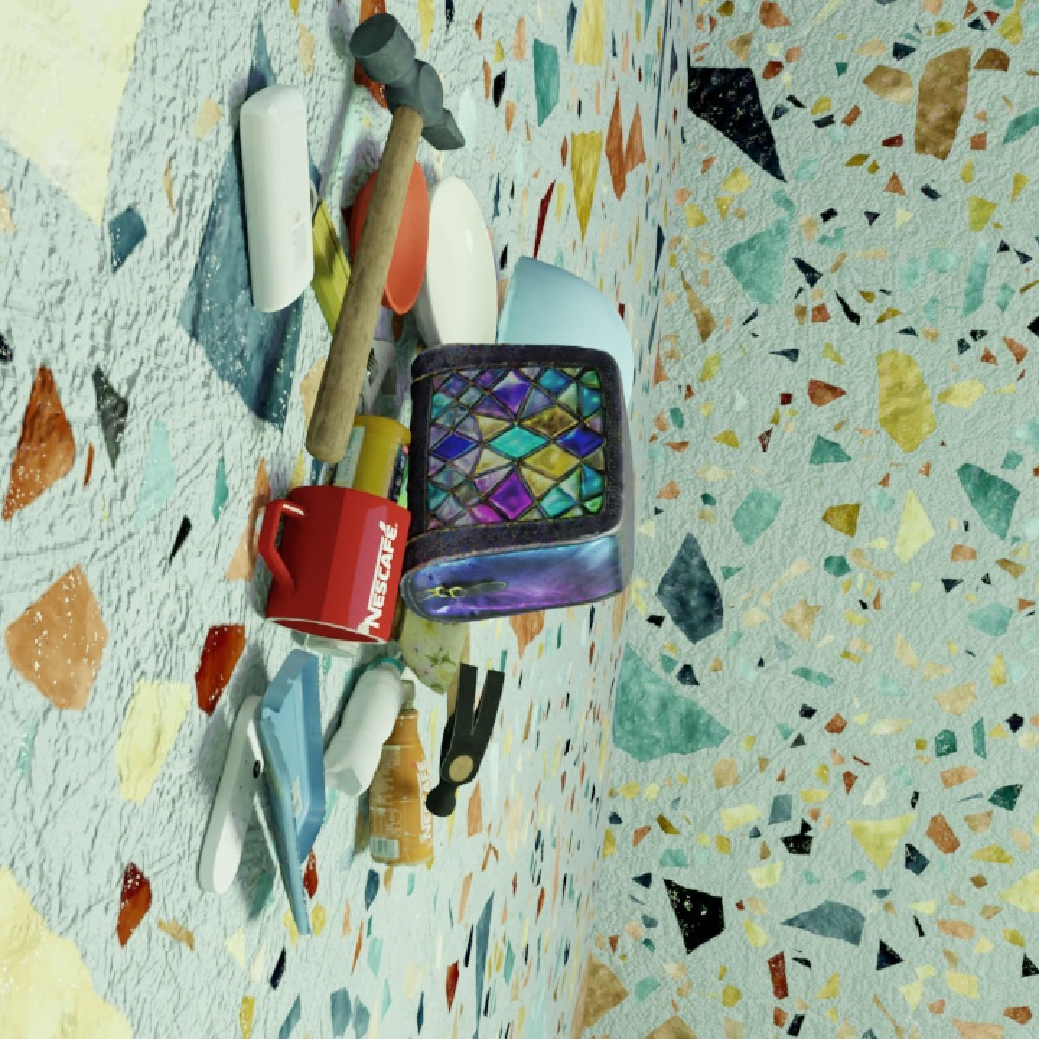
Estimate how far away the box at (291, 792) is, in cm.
95.2
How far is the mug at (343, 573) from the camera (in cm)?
93.6
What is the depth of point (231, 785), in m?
0.90
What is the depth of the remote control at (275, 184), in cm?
84.7
